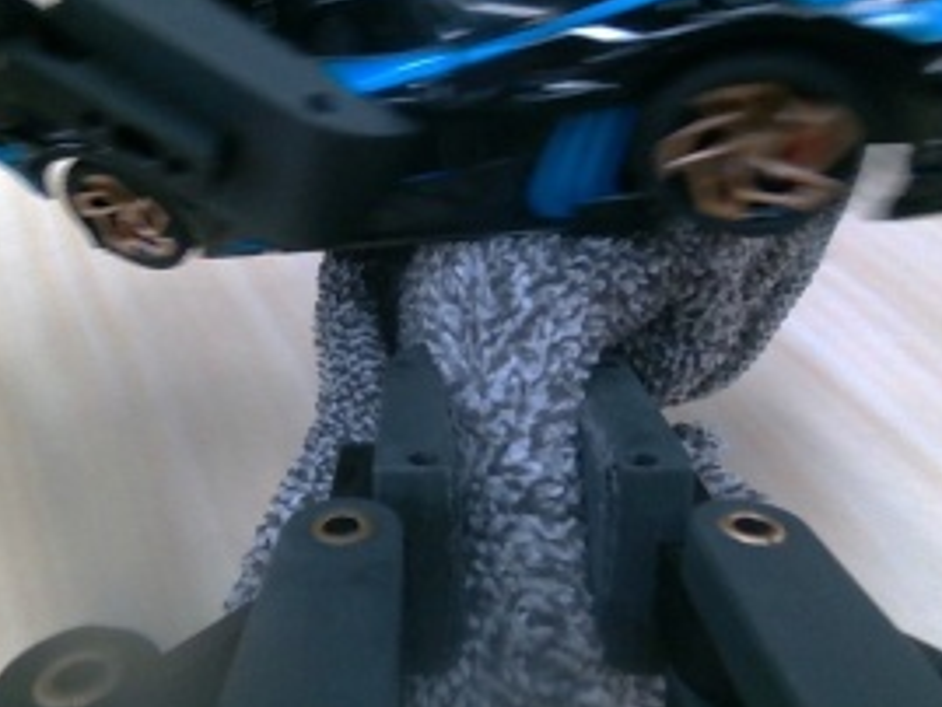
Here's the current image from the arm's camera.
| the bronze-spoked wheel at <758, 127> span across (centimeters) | 2 |
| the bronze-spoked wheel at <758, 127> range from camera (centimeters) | 8 |
